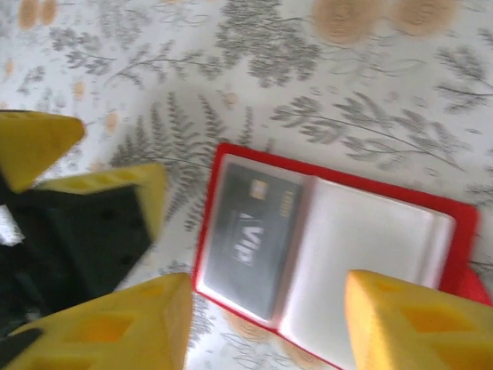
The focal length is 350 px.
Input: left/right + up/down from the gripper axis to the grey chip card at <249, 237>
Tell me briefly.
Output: Move 1.0 centimeters left and 6.6 centimeters down.
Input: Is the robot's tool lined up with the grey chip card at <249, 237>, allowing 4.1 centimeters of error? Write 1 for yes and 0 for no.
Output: 0
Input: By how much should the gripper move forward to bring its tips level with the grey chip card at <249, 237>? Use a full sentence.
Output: The fingertips would come level with the grey chip card at <249, 237> after a forward move of 10.7 centimeters.
